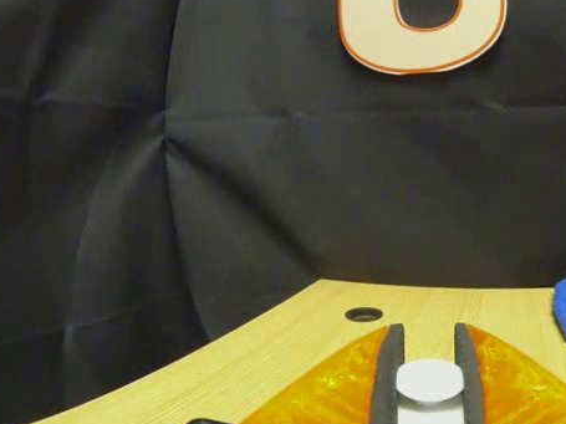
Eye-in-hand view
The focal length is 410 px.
what's the real distance the spot at (336,261) to the point seen at (429,384) Looks like 0.573m.
How far does the spot at (291,110) sit from the spot at (480,351)? About 0.579m apart.
Say whether the point seen at (429,384) is located less than 0.05m from the camera that shot this. no
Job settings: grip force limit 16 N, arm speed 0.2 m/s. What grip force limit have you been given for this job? The grip force limit is 16 N.
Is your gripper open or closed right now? Partly open, around a white object
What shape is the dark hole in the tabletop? Round
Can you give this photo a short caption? Gripper over a wooden table
